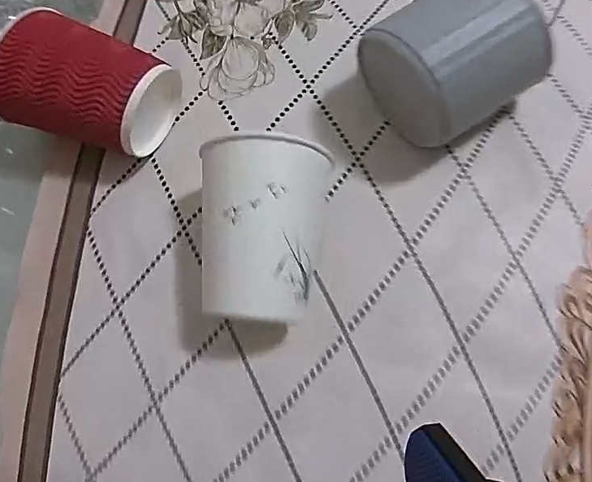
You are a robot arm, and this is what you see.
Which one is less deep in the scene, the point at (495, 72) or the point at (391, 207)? The point at (495, 72), I think.
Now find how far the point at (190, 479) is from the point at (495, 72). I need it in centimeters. About 28.2 centimeters apart.
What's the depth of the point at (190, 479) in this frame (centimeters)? Approximately 25.1 centimeters.
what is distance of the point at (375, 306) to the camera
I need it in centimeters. I'd say 27.9 centimeters.
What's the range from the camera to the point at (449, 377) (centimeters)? Close to 26.4 centimeters.
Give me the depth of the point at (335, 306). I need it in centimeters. That's 27.9 centimeters.
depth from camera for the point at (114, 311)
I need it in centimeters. The point at (114, 311) sits about 28.3 centimeters away.
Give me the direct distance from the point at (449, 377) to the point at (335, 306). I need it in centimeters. About 7.7 centimeters.
